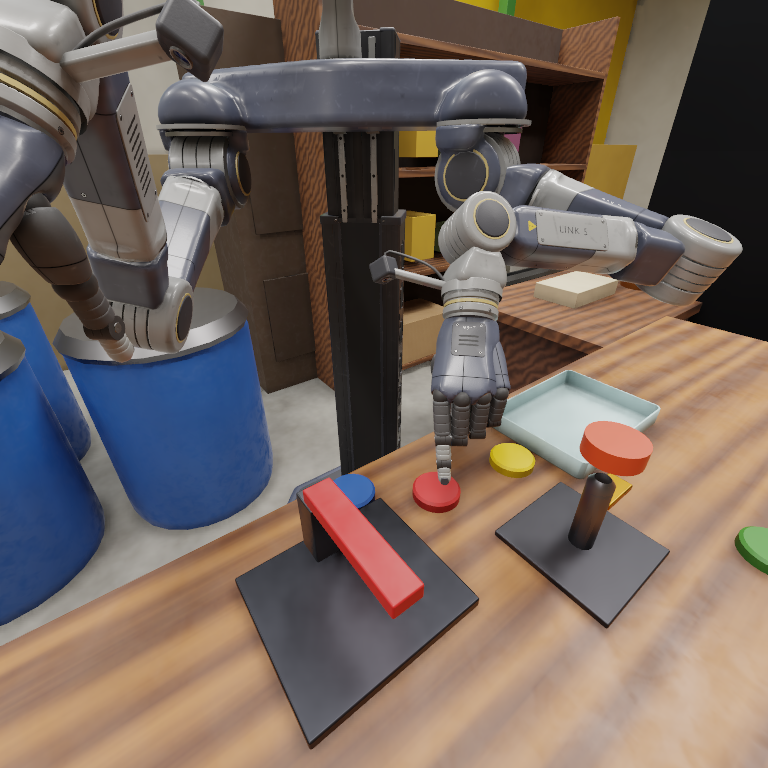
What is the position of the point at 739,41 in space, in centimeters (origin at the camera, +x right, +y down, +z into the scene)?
(112.4, -108.3, 125.0)

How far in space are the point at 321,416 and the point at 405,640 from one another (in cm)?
169.1

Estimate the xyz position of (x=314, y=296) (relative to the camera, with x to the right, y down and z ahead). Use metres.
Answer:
(-0.359, -0.453, 2.044)

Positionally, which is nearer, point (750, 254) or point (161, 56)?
point (161, 56)

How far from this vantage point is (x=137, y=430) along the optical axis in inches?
45.91

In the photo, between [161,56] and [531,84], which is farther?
[531,84]

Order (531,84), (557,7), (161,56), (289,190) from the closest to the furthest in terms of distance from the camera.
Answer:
1. (161,56)
2. (289,190)
3. (531,84)
4. (557,7)

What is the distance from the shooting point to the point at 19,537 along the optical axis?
1.067m

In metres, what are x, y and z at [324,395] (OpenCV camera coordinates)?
(-0.327, 0.063, 2.171)

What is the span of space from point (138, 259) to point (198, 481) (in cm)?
108.6

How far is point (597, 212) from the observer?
1.687ft

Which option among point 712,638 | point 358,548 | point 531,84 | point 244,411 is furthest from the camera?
point 531,84

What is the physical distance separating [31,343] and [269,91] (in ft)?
4.870

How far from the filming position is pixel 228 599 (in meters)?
0.386

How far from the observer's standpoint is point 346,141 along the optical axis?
71.7 cm

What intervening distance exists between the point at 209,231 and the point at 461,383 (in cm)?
42.0

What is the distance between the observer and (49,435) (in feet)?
3.750

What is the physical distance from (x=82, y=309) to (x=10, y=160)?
82 mm

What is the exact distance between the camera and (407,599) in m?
0.281

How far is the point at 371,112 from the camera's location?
0.557m

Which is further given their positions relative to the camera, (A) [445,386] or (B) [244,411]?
(B) [244,411]

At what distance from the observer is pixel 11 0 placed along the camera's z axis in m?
0.197

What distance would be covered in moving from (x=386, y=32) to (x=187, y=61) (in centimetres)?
59.1
